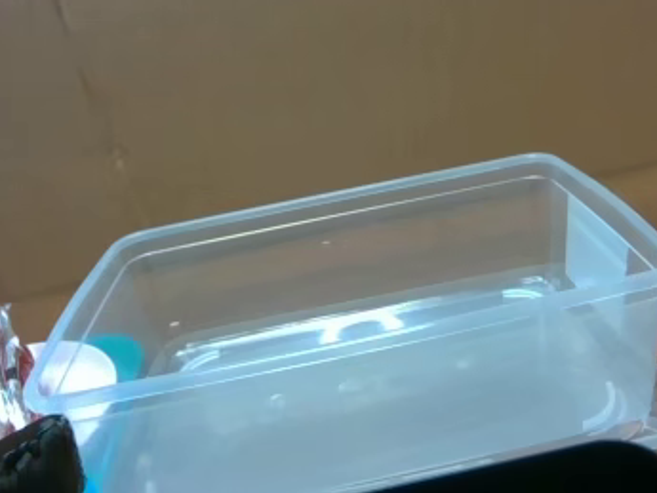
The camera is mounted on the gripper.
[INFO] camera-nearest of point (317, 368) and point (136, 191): point (317, 368)
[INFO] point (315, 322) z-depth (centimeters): 47.4
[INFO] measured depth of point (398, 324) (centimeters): 45.7
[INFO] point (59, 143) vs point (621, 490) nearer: point (621, 490)
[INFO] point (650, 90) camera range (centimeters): 59.6
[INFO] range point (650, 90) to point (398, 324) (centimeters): 37.4
